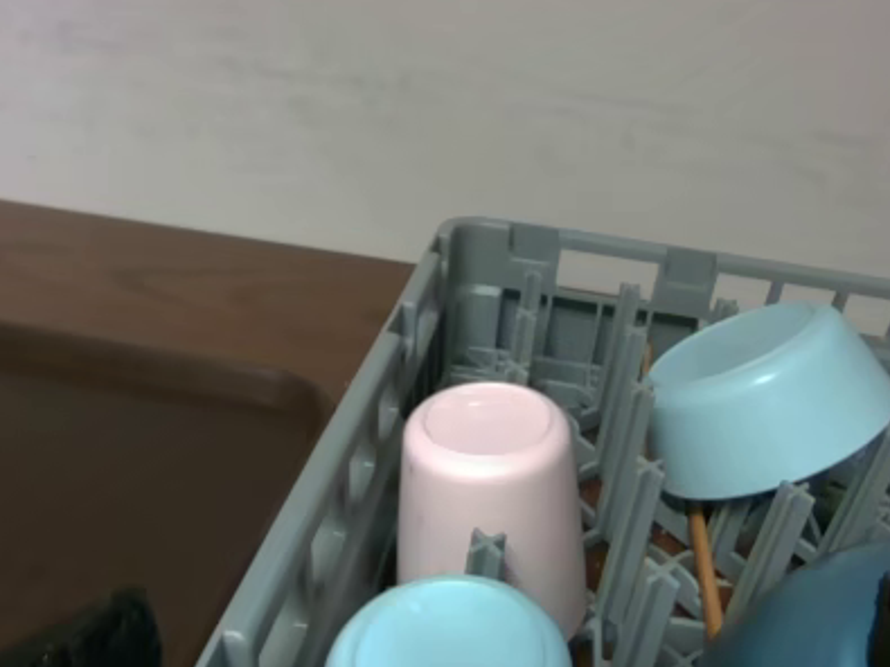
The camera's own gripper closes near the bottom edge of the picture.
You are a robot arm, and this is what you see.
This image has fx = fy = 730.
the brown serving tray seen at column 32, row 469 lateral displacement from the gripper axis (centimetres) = left 22.6
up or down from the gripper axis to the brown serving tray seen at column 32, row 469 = down
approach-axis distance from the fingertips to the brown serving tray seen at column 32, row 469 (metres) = 0.227
